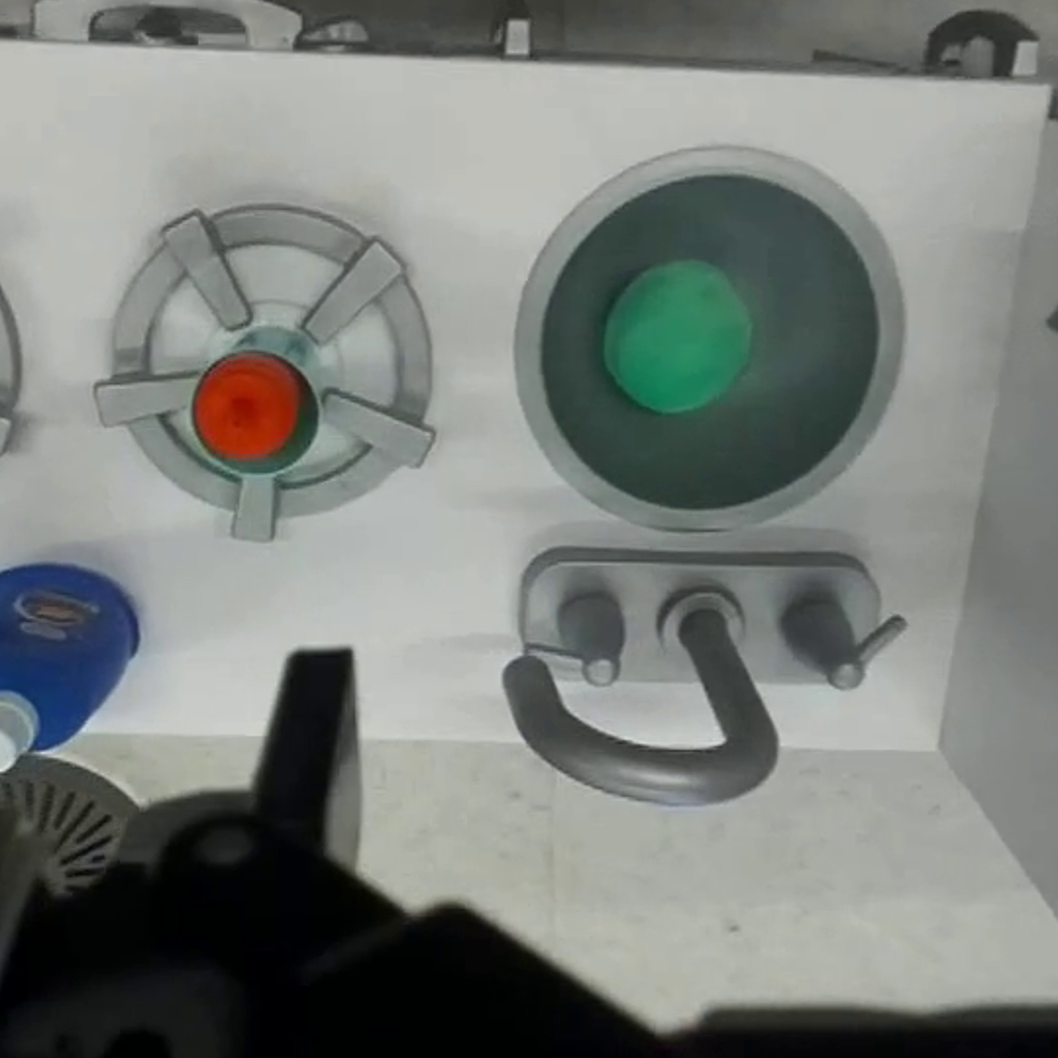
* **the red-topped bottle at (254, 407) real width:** 48 millimeters
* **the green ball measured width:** 62 millimeters
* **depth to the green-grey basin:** 623 millimeters
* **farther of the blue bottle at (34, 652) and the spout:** the blue bottle
